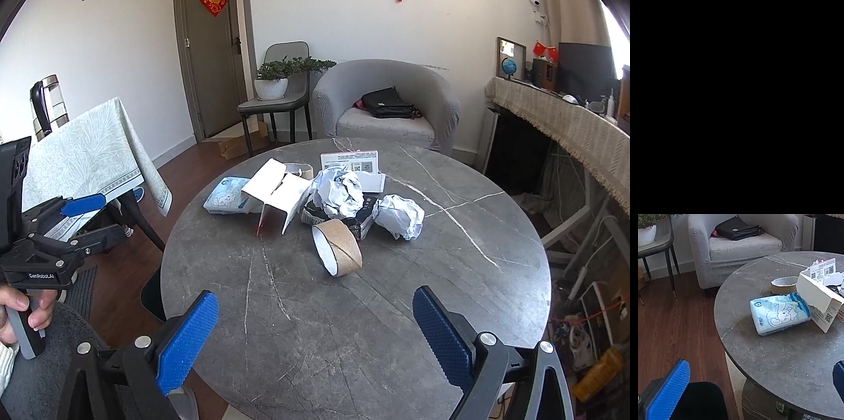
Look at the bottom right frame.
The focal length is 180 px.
Query: Grasp planning: width of the tissue pack near (780, 315)?
Result: 7.6 cm
